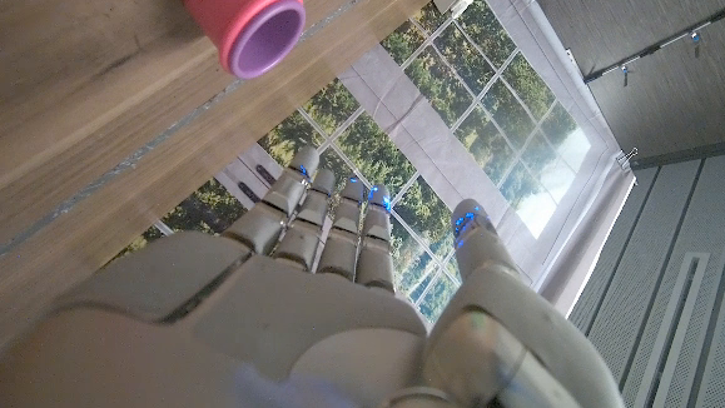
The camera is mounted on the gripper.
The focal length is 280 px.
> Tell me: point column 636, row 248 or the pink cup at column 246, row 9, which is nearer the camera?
The pink cup at column 246, row 9, it seems.
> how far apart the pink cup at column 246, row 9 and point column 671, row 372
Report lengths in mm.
My estimate is 1637 millimetres.
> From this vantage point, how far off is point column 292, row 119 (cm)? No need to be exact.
About 62 centimetres from the camera.
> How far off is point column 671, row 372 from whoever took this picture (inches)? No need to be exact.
It's about 39 inches away.
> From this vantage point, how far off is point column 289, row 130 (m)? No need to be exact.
Maybe 0.61 metres.
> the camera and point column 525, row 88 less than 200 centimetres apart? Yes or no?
yes
